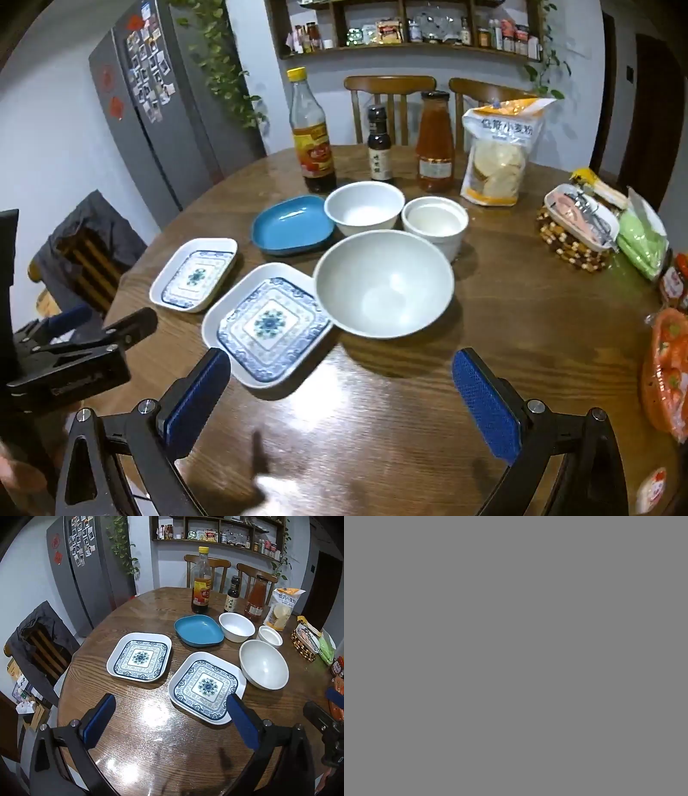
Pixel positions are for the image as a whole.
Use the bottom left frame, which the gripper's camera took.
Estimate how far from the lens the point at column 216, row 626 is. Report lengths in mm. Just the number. 366
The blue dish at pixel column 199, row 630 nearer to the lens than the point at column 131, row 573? Yes.
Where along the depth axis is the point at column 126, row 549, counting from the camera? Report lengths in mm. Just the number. 887
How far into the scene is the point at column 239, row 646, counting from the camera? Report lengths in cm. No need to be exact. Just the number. 35
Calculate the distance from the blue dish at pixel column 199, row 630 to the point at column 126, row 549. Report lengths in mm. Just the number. 1187
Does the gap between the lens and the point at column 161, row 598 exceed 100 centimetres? No.
